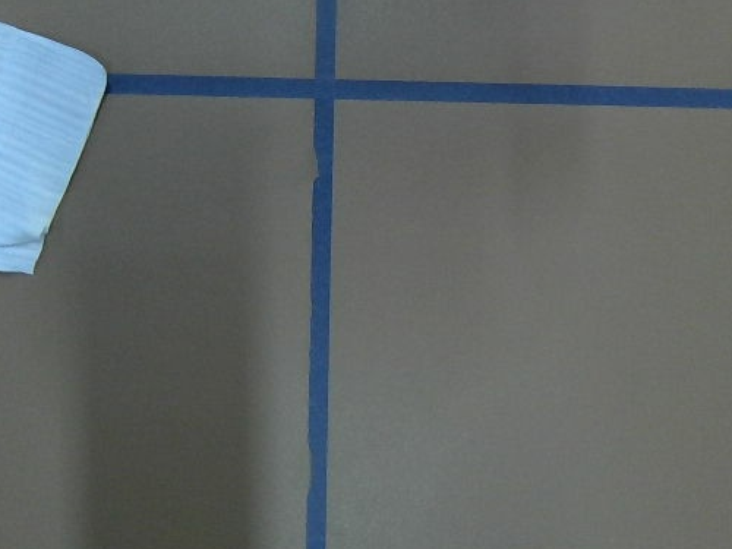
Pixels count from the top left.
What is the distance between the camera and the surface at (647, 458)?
The range from the camera to the surface at (647, 458) is 13.6 inches.
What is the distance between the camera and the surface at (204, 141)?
The range from the camera to the surface at (204, 141) is 13.2 inches.
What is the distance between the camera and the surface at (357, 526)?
The range from the camera to the surface at (357, 526) is 13.6 inches.
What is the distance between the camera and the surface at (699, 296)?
The range from the camera to the surface at (699, 296) is 13.4 inches.
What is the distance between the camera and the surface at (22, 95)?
The range from the camera to the surface at (22, 95) is 13.1 inches.
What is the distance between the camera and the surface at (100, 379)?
The range from the camera to the surface at (100, 379) is 13.5 inches.
